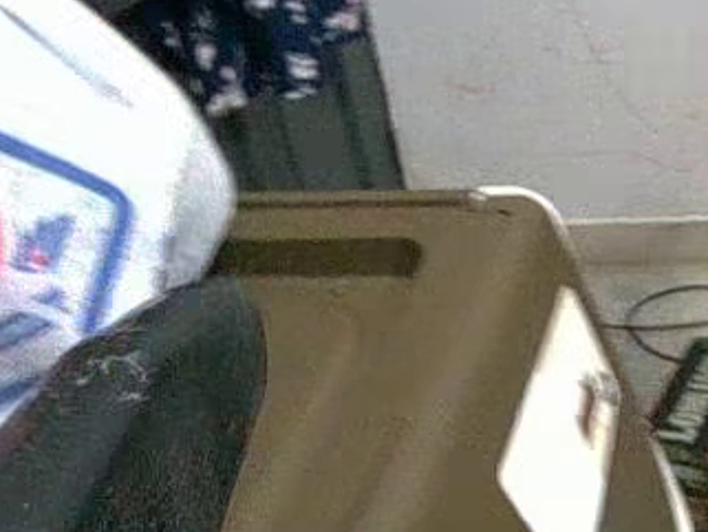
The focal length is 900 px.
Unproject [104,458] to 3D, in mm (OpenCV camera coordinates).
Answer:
(-17, 14, 67)

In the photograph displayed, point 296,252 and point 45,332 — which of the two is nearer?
point 45,332

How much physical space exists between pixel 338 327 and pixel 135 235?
7.3 centimetres

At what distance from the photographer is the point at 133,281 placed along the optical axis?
26.4 cm

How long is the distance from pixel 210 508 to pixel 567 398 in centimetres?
22.4

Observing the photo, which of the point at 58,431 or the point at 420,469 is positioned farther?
the point at 420,469

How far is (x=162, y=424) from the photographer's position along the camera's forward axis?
75 millimetres

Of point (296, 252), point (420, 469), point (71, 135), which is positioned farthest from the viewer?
point (296, 252)

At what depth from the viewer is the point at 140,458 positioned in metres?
0.071

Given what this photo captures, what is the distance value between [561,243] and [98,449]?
280 mm

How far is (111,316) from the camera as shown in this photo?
249 mm

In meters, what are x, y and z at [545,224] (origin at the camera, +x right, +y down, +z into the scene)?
(0.070, -0.015, 0.323)

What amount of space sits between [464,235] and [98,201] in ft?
0.394

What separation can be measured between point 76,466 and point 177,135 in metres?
0.261

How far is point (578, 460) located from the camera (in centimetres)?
28.8

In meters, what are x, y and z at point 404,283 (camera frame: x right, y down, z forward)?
(0.018, 0.007, 0.317)

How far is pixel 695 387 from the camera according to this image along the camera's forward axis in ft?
3.227

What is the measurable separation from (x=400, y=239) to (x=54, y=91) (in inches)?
4.74

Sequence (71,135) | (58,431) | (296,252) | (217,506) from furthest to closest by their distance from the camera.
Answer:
1. (296,252)
2. (71,135)
3. (217,506)
4. (58,431)

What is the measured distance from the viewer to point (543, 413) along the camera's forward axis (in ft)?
0.905

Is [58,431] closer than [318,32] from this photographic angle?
Yes

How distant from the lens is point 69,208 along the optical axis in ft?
0.838

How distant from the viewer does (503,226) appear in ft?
1.024
